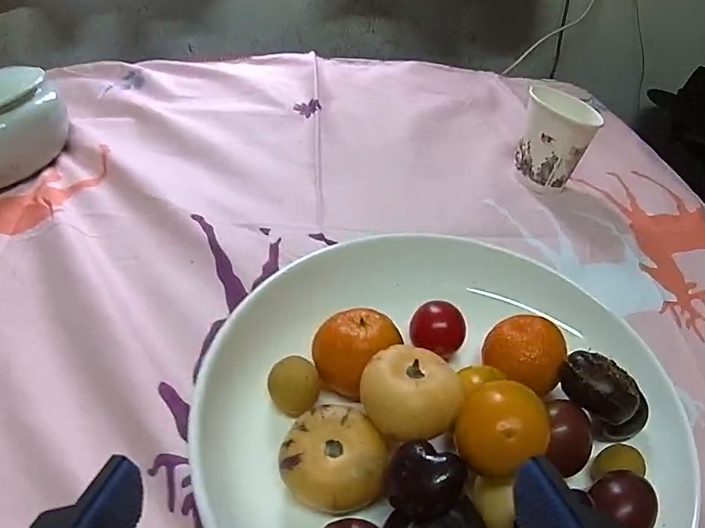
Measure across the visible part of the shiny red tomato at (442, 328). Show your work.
Physical size: about 3.0 cm
Endpoints: (413, 316), (464, 337)
Size in the image = sqrt((464 - 413)^2 + (337 - 316)^2) = 55 px
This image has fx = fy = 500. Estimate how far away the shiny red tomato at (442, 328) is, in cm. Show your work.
Depth = focal length * physical size / size in the image = 500 * 3.0 / 55 = 27.3 cm
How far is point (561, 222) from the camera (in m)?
0.383
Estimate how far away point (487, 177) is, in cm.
42.1
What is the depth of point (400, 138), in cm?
45.2
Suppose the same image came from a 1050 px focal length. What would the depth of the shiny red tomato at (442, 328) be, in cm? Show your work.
Depth = focal length * physical size / size in the image = 1050 * 3.0 / 55 = 57.3 cm
